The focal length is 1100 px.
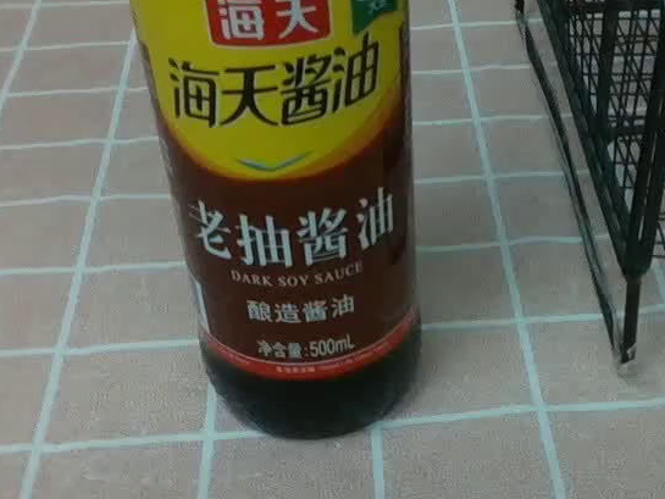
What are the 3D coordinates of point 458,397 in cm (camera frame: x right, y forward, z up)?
(4.1, 35.4, -4.8)

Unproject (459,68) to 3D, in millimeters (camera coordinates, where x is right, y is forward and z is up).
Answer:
(59, 515, 84)

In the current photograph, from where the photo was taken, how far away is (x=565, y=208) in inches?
16.90

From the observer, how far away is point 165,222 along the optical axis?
17.19 inches

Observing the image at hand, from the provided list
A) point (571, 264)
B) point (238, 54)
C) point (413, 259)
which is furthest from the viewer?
point (571, 264)

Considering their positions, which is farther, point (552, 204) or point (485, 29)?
point (485, 29)

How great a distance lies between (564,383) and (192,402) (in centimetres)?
12.2

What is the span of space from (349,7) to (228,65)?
0.029 meters

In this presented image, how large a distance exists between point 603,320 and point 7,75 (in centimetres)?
30.4

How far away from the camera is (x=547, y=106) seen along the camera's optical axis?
486 millimetres

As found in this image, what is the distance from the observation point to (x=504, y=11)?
553 mm

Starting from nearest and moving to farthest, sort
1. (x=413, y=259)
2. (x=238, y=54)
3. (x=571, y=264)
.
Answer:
(x=238, y=54) → (x=413, y=259) → (x=571, y=264)

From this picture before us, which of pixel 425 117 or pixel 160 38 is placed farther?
pixel 425 117

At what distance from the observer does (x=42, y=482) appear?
1.109 ft

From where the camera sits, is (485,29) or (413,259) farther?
(485,29)

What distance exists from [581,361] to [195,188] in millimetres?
154

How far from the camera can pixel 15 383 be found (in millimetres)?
372

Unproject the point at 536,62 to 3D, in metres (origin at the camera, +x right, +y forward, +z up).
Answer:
(0.094, 0.508, 0.086)

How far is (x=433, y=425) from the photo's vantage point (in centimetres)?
34.5

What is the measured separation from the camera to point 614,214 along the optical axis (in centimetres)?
36.5

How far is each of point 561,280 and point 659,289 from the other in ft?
0.115

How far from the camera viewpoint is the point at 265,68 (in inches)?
9.69

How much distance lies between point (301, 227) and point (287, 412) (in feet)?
0.236
